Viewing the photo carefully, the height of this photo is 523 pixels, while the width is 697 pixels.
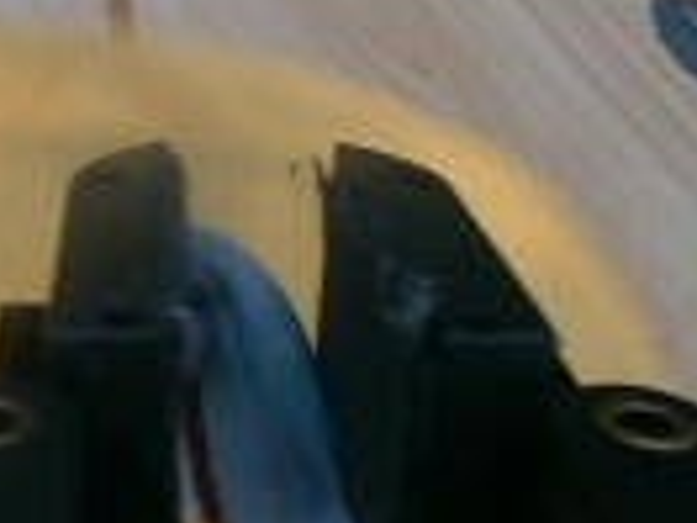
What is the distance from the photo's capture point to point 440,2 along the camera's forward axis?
37.6 centimetres

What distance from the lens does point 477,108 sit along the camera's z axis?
365mm

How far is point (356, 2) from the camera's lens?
1.199 feet

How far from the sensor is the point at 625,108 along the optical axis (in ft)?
1.264

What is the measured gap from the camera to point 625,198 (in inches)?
14.68

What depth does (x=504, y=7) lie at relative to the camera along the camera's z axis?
384 millimetres
